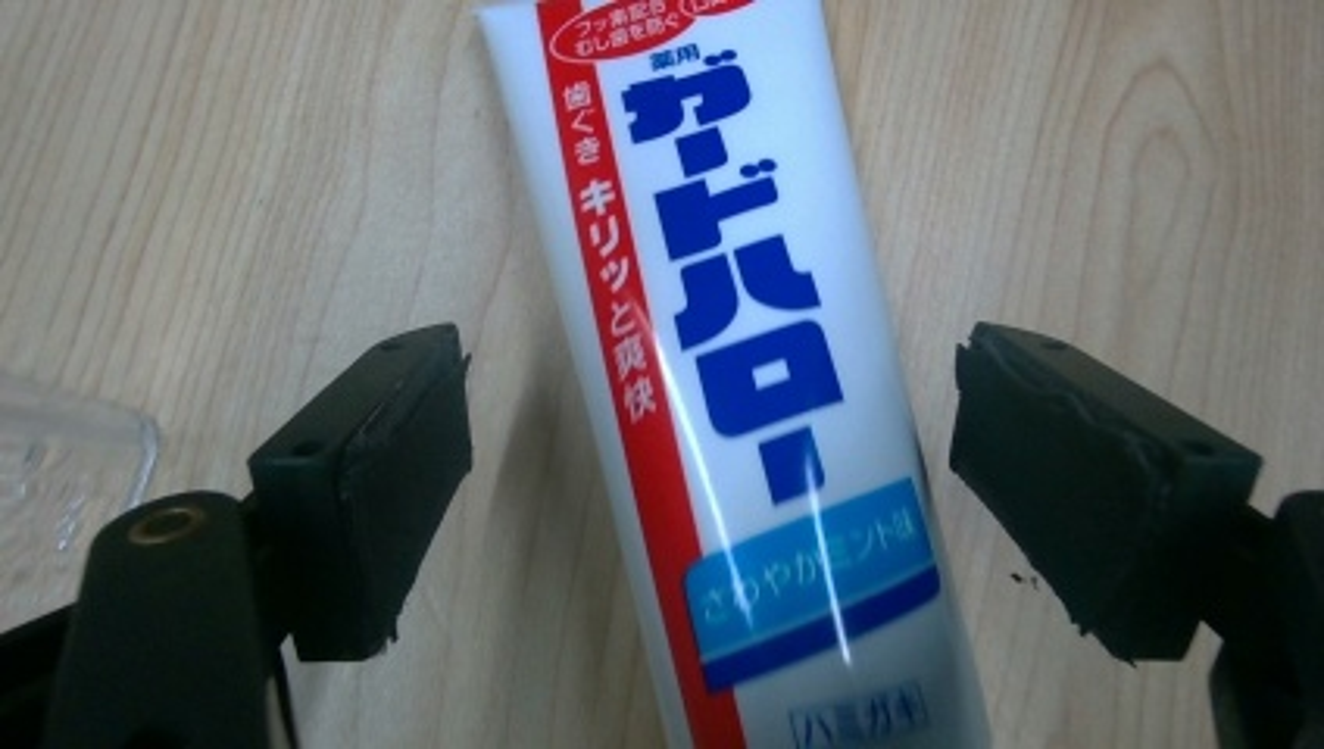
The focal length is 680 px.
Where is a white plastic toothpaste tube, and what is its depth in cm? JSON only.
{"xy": [735, 376], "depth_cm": 8.7}
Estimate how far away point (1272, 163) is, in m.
0.124
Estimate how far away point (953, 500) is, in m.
0.115
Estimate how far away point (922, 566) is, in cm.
8.5
